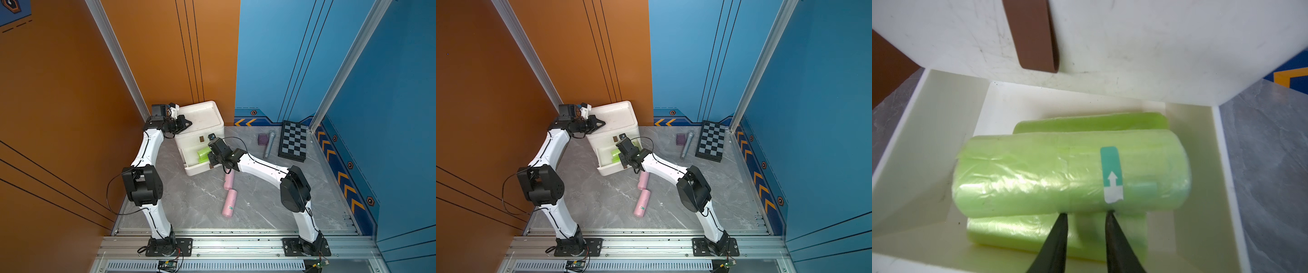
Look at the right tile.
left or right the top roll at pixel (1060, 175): left
